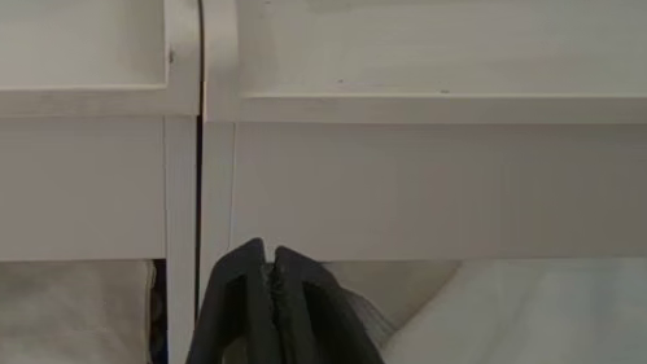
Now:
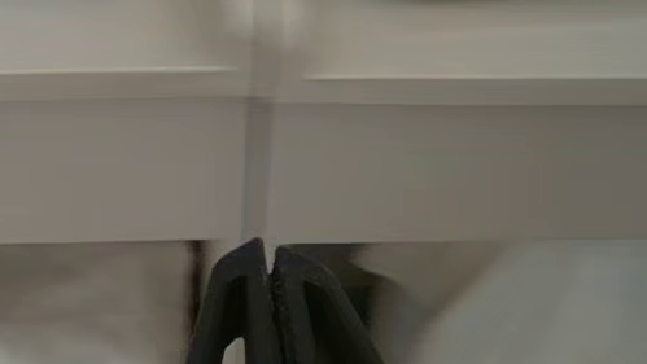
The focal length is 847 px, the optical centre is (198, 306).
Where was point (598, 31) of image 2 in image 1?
[550, 48]
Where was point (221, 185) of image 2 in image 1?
[166, 203]
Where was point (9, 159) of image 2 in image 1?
out of view
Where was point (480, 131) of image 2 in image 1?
[428, 150]
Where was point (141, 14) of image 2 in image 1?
[84, 28]
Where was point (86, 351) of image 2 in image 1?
out of view
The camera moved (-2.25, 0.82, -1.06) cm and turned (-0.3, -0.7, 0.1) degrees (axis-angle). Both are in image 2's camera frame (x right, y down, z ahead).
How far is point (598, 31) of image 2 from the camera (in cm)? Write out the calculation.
Match in image 1: (550, 48)
Lens distortion: small
Without the rotation = (550, 48) rotated by (0.3, 0.7, -0.1) degrees = (562, 41)
Parallax in x = 562 - 598 = -36 px
Pixels from centre = 562 - 198 = 364 px
Depth = (focal length × move right - pixels from centre × move ahead) / parallax = (847 × (-2.25) - 364 × (-1.06)) / (-36) = (-1905.75 - (-385.84)) / (-36) = -1519.91 / (-36) = 42.2 cm
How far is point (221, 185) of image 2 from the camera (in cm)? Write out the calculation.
Match in image 1: (166, 203)
Lens distortion: small
Without the rotation = (166, 203) rotated by (0.3, 0.7, -0.1) degrees = (176, 199)
Parallax in x = 176 - 221 = -45 px
Pixels from centre = 176 - 198 = -22 px
Depth = (focal length × move right - pixels from centre × move ahead) / parallax = (847 × (-2.25) - (-22) × (-1.06)) / (-45) = (-1905.75 - 23.32) / (-45) = -1929.07 / (-45) = 42.9 cm
